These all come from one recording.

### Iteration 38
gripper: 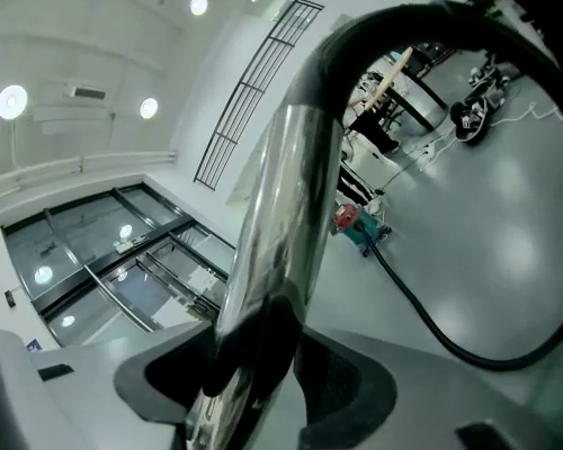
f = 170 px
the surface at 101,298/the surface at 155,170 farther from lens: The surface at 155,170.

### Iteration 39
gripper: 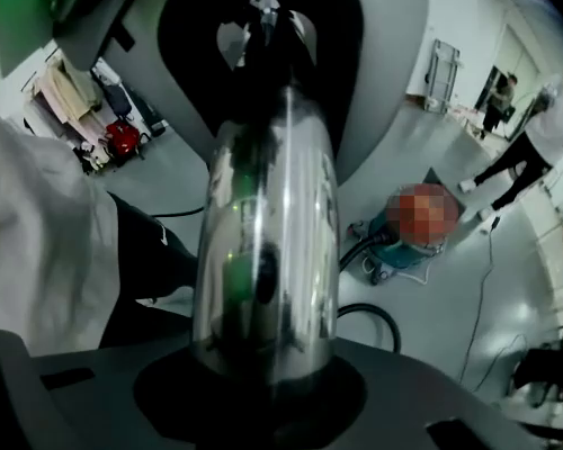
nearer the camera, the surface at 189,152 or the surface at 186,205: The surface at 186,205.
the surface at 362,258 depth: 3.1 ft.
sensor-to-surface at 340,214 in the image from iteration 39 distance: 3.5 ft.
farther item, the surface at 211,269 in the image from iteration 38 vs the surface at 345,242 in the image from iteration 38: The surface at 211,269 in the image from iteration 38.

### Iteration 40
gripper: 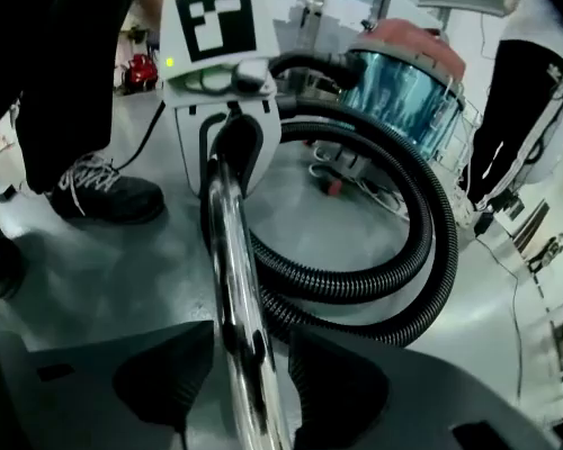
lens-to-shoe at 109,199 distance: 0.6 ft.
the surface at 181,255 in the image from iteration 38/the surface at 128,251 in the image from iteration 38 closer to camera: The surface at 128,251 in the image from iteration 38.
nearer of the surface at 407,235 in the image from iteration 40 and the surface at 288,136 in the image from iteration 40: The surface at 288,136 in the image from iteration 40.
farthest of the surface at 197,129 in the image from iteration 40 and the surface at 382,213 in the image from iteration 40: The surface at 382,213 in the image from iteration 40.
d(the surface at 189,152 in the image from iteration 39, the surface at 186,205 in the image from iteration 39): 2.3 ft.
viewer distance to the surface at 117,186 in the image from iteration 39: 4.3 ft.
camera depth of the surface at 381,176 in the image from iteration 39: 4.1 ft.
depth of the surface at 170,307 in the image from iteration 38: 6.4 ft.
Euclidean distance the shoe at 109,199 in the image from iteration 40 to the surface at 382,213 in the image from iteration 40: 1.9 ft.
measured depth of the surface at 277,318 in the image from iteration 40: 0.5 ft.
